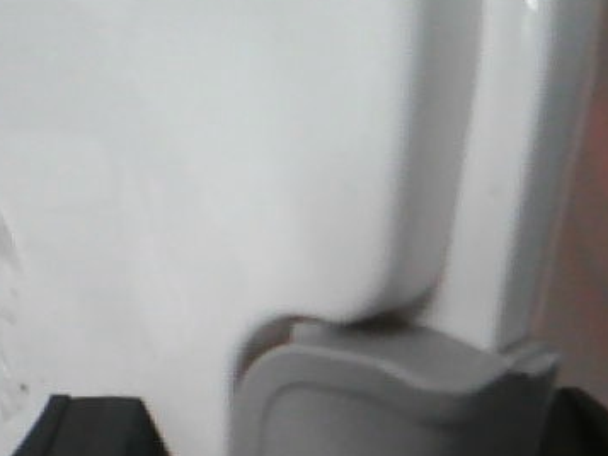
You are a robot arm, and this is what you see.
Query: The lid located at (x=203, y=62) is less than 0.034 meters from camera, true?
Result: no
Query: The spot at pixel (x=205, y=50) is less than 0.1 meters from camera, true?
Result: yes
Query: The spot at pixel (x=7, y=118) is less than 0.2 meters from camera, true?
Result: yes
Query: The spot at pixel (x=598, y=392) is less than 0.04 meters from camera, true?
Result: no
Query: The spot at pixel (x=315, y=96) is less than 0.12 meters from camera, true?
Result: yes
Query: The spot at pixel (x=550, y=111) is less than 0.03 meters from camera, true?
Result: no
